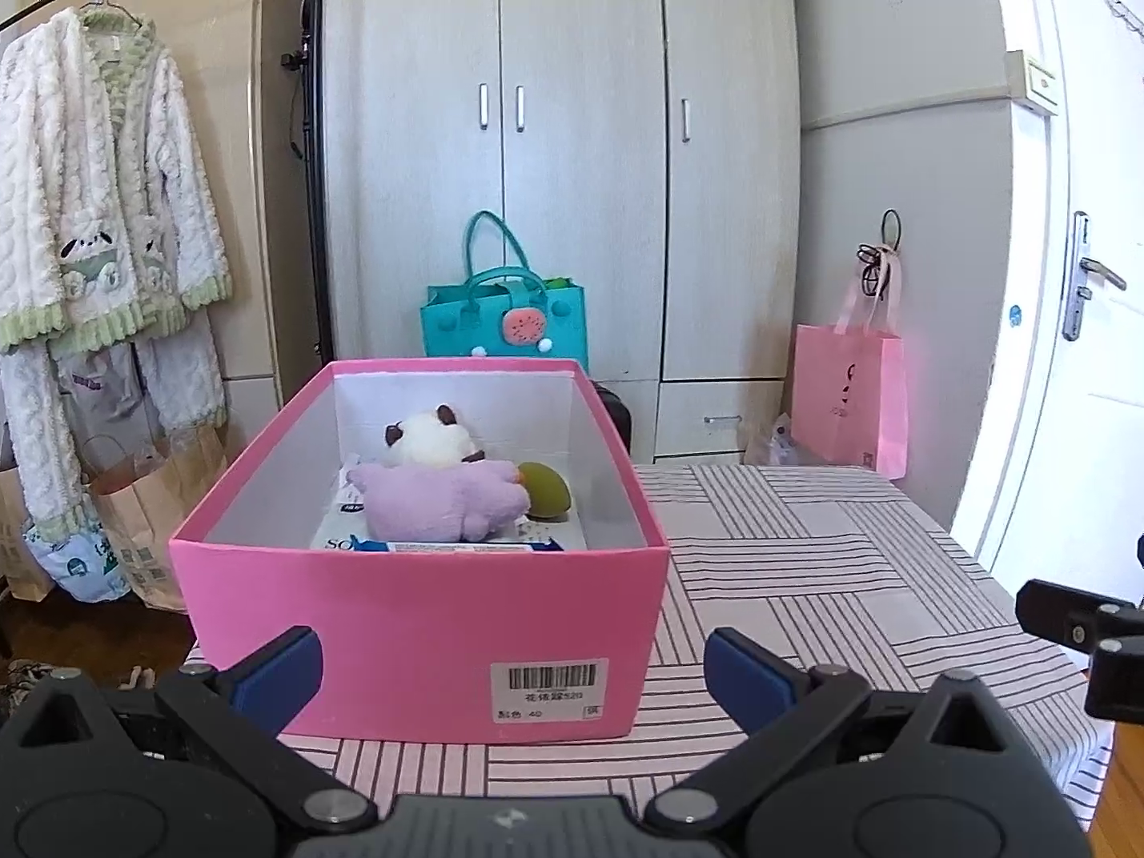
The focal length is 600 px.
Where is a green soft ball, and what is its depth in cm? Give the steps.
Pixel: (546, 491)
Endpoints: (539, 463), (553, 522)
Size in pixels = √((553 - 539)² + (522 - 463)²) = 61 px
Actual size ≈ 4.6 cm
Depth = focal length × actual size / size in pixels = 600 × 4.6 / 61 = 45.2 cm
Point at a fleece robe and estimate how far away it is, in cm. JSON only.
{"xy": [96, 201], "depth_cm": 73.0}
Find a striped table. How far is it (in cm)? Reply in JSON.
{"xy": [824, 577], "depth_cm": 38.9}
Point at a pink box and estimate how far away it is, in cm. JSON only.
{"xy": [416, 617], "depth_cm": 22.7}
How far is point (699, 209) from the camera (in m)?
1.152
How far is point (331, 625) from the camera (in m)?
0.229
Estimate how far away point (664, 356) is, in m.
1.297
